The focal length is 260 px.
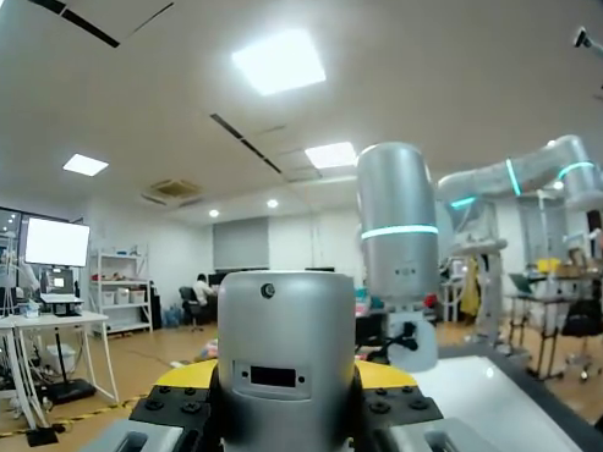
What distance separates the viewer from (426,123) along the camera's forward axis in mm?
2627

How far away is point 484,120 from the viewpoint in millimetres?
2322

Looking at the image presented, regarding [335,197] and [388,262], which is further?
[335,197]

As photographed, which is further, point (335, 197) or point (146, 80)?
point (335, 197)

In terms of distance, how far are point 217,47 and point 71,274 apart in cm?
217.1

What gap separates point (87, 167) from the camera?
2697 millimetres

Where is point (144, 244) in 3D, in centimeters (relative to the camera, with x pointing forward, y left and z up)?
(453.4, 314.2, -31.7)

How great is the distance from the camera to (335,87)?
2133mm

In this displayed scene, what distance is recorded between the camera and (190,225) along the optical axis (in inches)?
222.55

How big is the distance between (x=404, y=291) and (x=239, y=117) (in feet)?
8.67

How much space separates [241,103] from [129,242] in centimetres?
369.2

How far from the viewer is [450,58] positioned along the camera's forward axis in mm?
1572

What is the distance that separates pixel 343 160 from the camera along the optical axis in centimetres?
360.5

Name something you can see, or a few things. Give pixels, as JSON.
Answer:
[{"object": "probe", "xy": [285, 367]}]

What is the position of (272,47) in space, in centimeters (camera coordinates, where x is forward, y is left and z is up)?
(152.1, 19.1, 128.9)

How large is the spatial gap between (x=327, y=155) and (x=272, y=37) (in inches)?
82.04

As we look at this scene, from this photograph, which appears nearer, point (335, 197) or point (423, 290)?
point (423, 290)

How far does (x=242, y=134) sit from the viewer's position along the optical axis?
2.83 m
